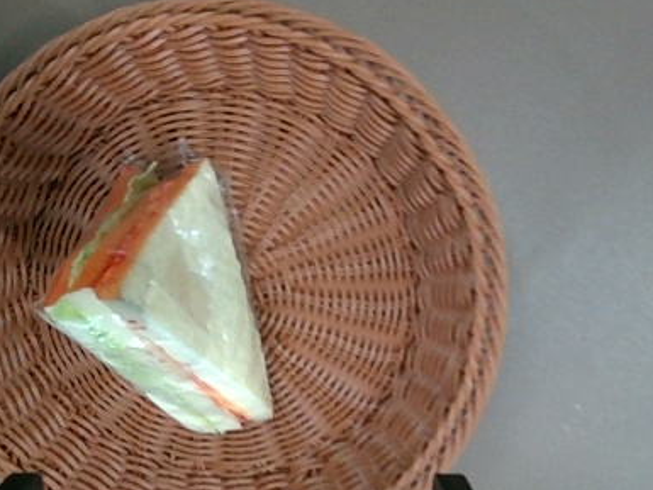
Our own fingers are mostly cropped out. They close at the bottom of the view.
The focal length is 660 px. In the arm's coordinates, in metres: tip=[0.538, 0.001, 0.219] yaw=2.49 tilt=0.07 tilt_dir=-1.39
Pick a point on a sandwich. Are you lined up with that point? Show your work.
Sandwich: pixel (170, 304)
Going straight down, the gripper lands at: (288, 327)
Gap right in the image ≈ -0.043 m
Gap up in the image ≈ 0.029 m
Image right, in the arm's axes = (cos(yaw), sin(yaw)) = (cos(2.49), sin(2.49)) = (-0.795, 0.606)
Image up, in the arm's axes = (-sin(yaw), cos(yaw)) = (-0.606, -0.795)
Move = gap right * image right + gap up * image up = -0.043 * (-0.795, 0.606) + 0.029 * (-0.606, -0.795) = (0.017, -0.049) m
Goal = tip + move = (0.538, 0.001) + (0.017, -0.049) = (0.555, -0.048) m
Length of the move = sqrt(0.017^2 + (-0.049)^2) = 0.052 m
Lined up (within 0.02 m)? 0.052 >= 0.02, so no
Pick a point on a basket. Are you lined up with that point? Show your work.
Basket: pixel (406, 283)
Going straight down, the gripper lands at: (288, 327)
Gap right in the image ≈ 0.065 m
Gap up in the image ≈ 0.024 m
Image right, in the arm's axes = (cos(yaw), sin(yaw)) = (cos(2.49), sin(2.49)) = (-0.795, 0.606)
Image up, in the arm's axes = (-sin(yaw), cos(yaw)) = (-0.606, -0.795)
Move = gap right * image right + gap up * image up = 0.065 * (-0.795, 0.606) + 0.024 * (-0.606, -0.795) = (-0.066, 0.020) m
Goal = tip + move = (0.538, 0.001) + (-0.066, 0.020) = (0.472, 0.021) m
Length of the move = sqrt((-0.066)^2 + 0.020^2) = 0.069 m
Lined up (within 0.02 m)? 0.069 >= 0.02, so no
